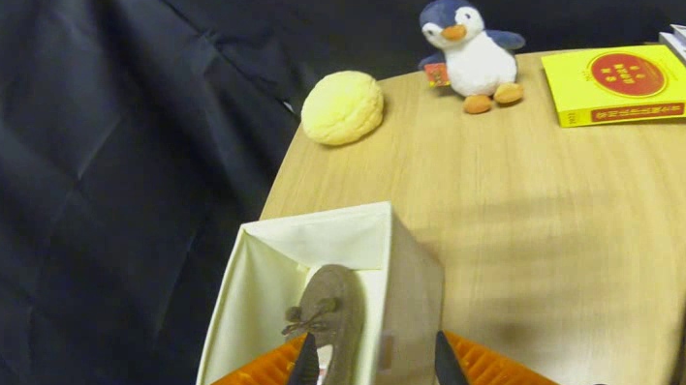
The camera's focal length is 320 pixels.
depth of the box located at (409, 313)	0.251m
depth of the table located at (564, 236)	0.310m
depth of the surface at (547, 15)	0.465m
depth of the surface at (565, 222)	0.319m
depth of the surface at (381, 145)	0.578m
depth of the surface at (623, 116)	0.313m
